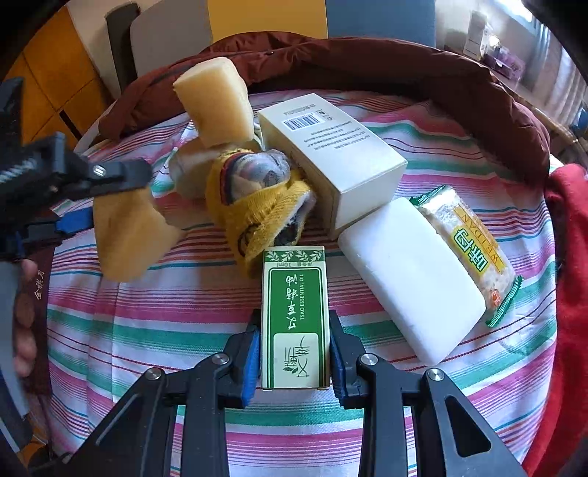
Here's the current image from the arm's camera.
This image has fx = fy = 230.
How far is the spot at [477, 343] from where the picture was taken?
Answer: It's 104 mm away.
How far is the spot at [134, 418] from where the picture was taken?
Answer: It's 46 mm away.
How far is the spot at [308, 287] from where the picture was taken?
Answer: It's 112 mm away.
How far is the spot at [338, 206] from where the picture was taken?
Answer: It's 110 mm away.
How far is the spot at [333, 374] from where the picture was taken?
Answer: It's 84 mm away.
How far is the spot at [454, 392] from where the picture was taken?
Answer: It's 53 mm away.
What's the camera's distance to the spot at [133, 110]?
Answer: The spot at [133, 110] sits about 204 mm away.
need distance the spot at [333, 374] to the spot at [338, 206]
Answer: Close to 79 mm.
